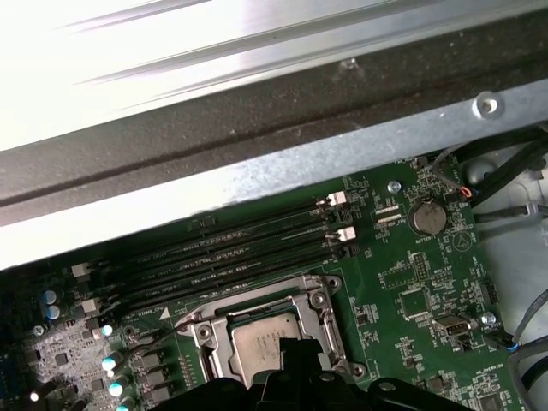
what's the real distance the cover at <318, 301> to the spot at pixel <241, 267>
[cm] Roughly is fine.
Answer:
5 cm.
which is deeper the spot at pixel <382, 82> or the cover at <318, 301>
Answer:
The cover at <318, 301>.
From the camera, how far is the spot at pixel <513, 188>? [cm] Roughly is fine.
Answer:
23 cm.
what is distance of the spot at pixel <241, 267> to the camera
[cm] Roughly is fine.
Answer:
20 cm.
